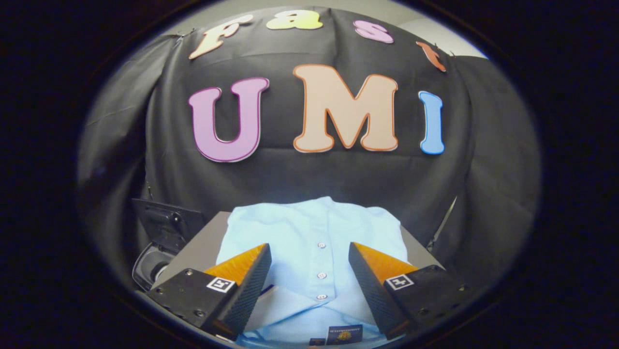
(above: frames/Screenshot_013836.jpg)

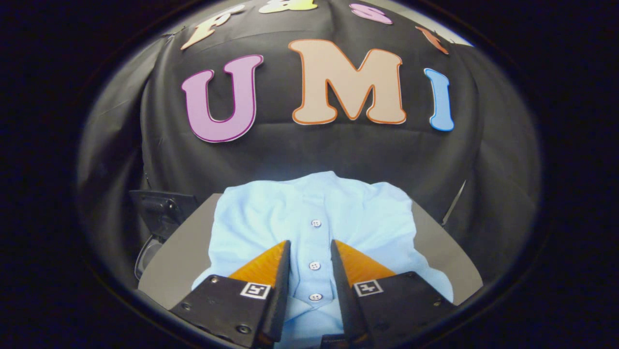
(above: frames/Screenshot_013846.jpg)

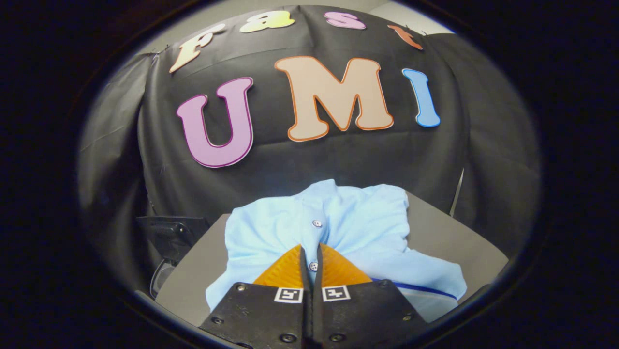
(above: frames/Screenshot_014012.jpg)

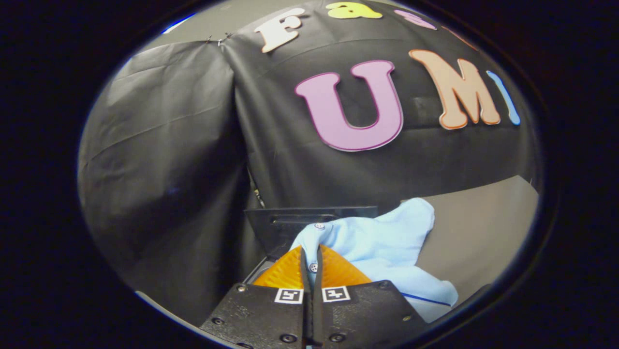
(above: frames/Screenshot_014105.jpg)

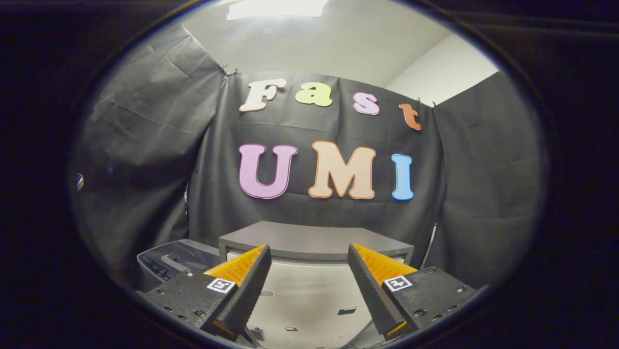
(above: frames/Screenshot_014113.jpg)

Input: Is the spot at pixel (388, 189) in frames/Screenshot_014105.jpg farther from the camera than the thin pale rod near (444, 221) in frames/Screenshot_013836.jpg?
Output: No.
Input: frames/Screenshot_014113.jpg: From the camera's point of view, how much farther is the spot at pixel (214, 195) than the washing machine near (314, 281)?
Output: Roughly 0.425 m.
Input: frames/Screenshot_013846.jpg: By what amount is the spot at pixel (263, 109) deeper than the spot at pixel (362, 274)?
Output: Roughly 0.256 m.
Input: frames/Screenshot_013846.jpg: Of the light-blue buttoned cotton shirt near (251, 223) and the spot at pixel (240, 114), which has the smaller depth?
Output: The light-blue buttoned cotton shirt near (251, 223).
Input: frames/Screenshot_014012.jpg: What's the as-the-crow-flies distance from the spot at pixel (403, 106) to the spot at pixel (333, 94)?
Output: Roughly 0.235 m.
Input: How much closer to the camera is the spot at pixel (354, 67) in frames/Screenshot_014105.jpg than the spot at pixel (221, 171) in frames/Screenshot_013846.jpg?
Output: 0.115 m.
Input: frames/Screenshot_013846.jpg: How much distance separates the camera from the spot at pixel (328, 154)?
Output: Roughly 0.403 m.
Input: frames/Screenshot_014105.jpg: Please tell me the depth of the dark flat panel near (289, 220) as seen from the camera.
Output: Roughly 0.317 m.
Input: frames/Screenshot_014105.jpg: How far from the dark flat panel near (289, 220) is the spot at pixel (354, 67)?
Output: Roughly 0.469 m.
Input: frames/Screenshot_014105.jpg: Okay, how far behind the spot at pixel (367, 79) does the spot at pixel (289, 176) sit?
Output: Roughly 0.201 m.
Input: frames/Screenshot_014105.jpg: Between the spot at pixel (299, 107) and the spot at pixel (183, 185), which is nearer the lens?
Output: The spot at pixel (183, 185).
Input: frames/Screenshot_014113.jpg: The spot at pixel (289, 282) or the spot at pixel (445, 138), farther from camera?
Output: The spot at pixel (445, 138).
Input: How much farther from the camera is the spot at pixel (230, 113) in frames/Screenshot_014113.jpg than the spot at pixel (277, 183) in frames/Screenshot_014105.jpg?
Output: 0.197 m.
